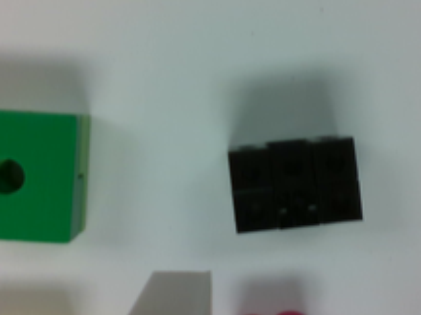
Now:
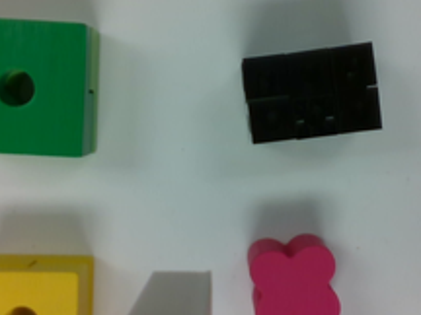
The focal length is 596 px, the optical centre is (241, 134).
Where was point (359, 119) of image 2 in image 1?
[340, 210]
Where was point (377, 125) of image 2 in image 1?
[357, 216]
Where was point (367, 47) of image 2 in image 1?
[349, 142]
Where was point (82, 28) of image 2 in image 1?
[72, 119]
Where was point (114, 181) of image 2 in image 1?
[102, 259]
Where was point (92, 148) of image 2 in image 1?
[81, 228]
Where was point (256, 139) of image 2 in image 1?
[240, 228]
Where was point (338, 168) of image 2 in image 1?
[321, 247]
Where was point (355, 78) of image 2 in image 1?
[337, 172]
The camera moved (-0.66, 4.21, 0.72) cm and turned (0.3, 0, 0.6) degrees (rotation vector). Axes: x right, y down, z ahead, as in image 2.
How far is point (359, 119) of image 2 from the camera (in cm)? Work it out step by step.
In image 1: (340, 210)
Lens distortion: small
Corrected for the turn = (340, 210) rotated by (-0.3, 0, -0.6) degrees = (341, 212)
Shift in y = 212 - 119 = 93 px
Pixels from centre = 212 - 134 = 78 px
Depth = (focal length * move down - pixels from centre * move ahead) / shift = (596 * 4.21 - 78 * 0.72) / 93 = (2509.16 - 56.16) / 93 = 2453 / 93 = 26.4 cm
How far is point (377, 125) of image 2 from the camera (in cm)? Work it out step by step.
In image 1: (357, 216)
Lens distortion: small
Corrected for the turn = (357, 216) rotated by (-0.3, 0, -0.6) degrees = (358, 218)
Shift in y = 218 - 125 = 93 px
Pixels from centre = 218 - 134 = 84 px
Depth = (focal length * move down - pixels from centre * move ahead) / shift = (596 * 4.21 - 84 * 0.72) / 93 = (2509.16 - 60.48) / 93 = 2448.68 / 93 = 26.3 cm
